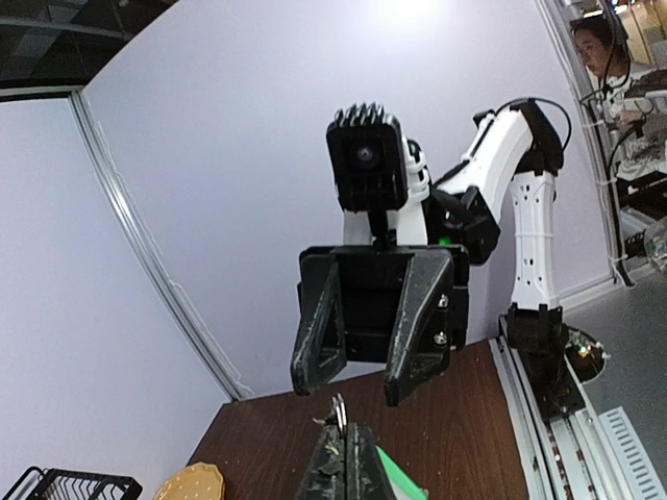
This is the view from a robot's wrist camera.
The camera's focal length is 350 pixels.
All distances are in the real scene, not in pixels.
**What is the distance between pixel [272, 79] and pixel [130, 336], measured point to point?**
It's about 63.3cm.

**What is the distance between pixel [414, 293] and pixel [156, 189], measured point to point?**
It's about 77.6cm.

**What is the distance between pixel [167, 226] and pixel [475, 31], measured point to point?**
It's about 78.6cm.

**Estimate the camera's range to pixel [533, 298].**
Roughly 43.6cm.

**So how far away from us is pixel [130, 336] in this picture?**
Approximately 68.6cm.

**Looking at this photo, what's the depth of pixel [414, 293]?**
I'd estimate 15.3cm.

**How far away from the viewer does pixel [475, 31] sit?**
Close to 50.7cm.

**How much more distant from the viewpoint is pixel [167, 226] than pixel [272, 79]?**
16.5cm farther.

